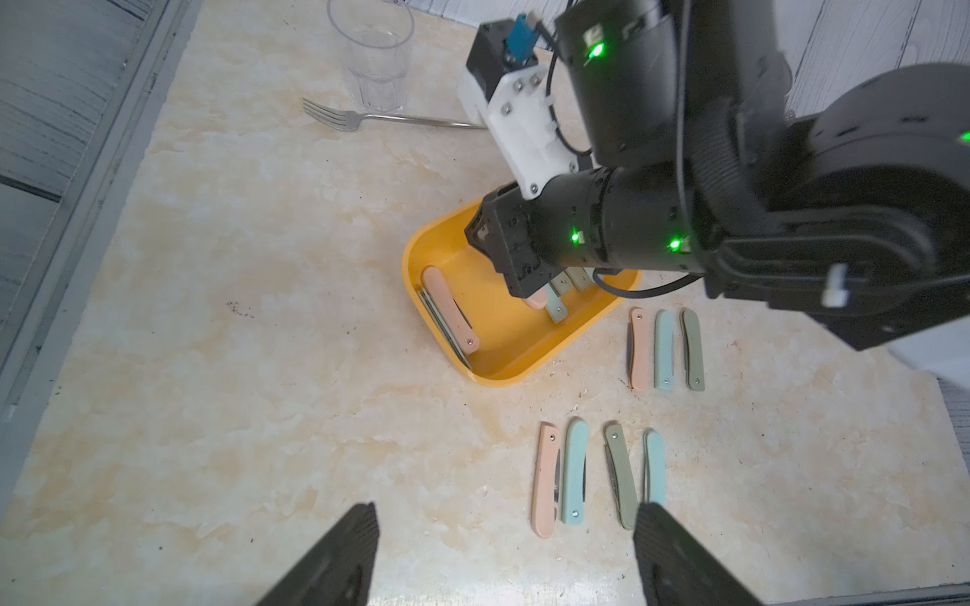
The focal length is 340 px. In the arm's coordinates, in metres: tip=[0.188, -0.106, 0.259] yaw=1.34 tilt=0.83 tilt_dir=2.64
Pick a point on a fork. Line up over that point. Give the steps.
Fork: pixel (368, 117)
Spot straight below the gripper: (422, 457)
Error right in the image ≈ -0.085 m
Error up in the image ≈ 0.359 m
Image right, in the arm's axes = (cos(yaw), sin(yaw)) = (cos(1.34), sin(1.34)) = (0.229, 0.973)
Image up, in the arm's axes = (-sin(yaw), cos(yaw)) = (-0.973, 0.229)
Move = error right · image right + error up · image up = -0.085 · (0.229, 0.973) + 0.359 · (-0.973, 0.229) = (-0.369, 0.000) m
Goal = tip + move = (0.188, -0.106) + (-0.369, 0.000) = (-0.181, -0.106) m
Distance to move = √((-0.369)² + 0.000²) = 0.369 m
Lined up already (within 0.02 m)? 0.369 ≥ 0.02, so no
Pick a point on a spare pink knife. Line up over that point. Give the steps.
Spare pink knife: pixel (452, 315)
Spot straight below the gripper: (422, 457)
Error right in the image ≈ 0.022 m
Error up in the image ≈ 0.128 m
Image right, in the arm's axes = (cos(yaw), sin(yaw)) = (cos(1.34), sin(1.34)) = (0.229, 0.973)
Image up, in the arm's axes = (-sin(yaw), cos(yaw)) = (-0.973, 0.229)
Move = error right · image right + error up · image up = 0.022 · (0.229, 0.973) + 0.128 · (-0.973, 0.229) = (-0.120, 0.051) m
Goal = tip + move = (0.188, -0.106) + (-0.120, 0.051) = (0.068, -0.055) m
Distance to move = √((-0.120)² + 0.051²) = 0.130 m
Lined up already (within 0.02 m)? 0.130 ≥ 0.02, so no
